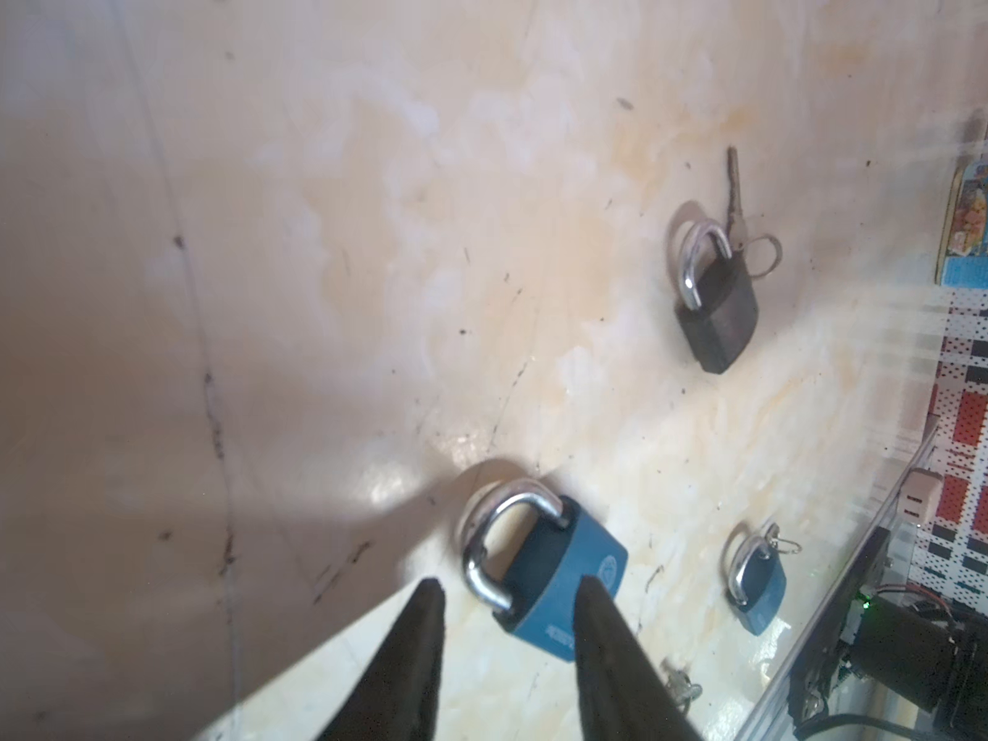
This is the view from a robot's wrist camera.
Q: For a robot that picked up the black lock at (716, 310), which way would it carry it to reach the silver shackle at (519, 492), left or right in the frame?
A: left
Q: Starting from the silver shackle, which way in the image do you go to reach the black lock: up or down?
A: up
